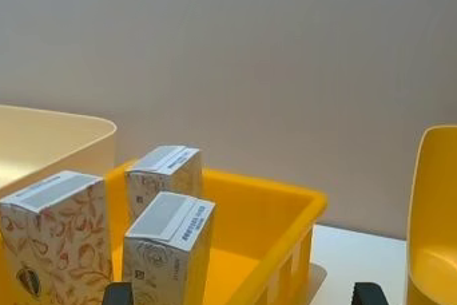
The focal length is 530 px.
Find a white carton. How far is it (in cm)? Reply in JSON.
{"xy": [54, 222], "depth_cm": 30.5}
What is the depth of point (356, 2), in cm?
44.0
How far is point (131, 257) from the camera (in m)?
0.27
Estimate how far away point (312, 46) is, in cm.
46.8
